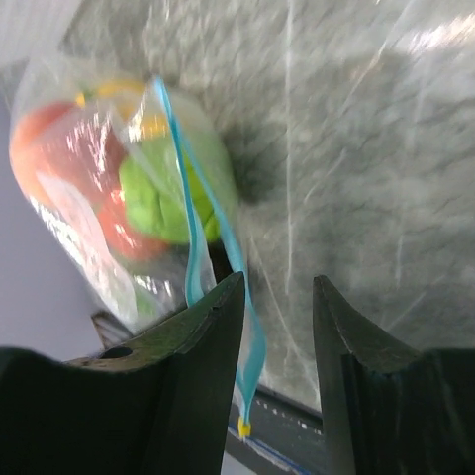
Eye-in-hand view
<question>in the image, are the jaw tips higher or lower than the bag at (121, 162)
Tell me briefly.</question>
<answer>The jaw tips are lower in the image.</answer>
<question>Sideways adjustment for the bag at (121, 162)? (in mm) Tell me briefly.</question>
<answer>For the bag at (121, 162): 91 mm to the left.</answer>
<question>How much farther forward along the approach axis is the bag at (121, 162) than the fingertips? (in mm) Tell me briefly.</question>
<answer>Around 90 mm forward.</answer>
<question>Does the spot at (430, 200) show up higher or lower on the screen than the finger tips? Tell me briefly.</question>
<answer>In the image, the spot at (430, 200) appears higher than the finger tips.</answer>
